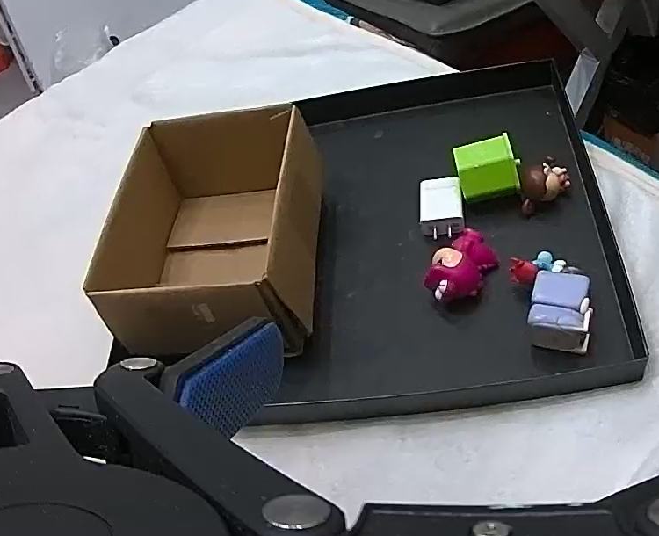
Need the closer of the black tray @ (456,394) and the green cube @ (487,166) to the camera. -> I'd say the black tray.
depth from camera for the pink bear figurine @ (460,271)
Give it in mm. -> Maybe 480 millimeters.
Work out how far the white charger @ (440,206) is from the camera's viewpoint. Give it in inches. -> Depth: 21.3 inches.
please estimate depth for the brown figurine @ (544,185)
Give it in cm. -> Around 51.1 centimeters.
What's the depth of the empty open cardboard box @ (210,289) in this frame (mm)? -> Estimated at 439 millimeters.
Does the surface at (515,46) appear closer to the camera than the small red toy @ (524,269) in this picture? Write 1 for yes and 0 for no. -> 0
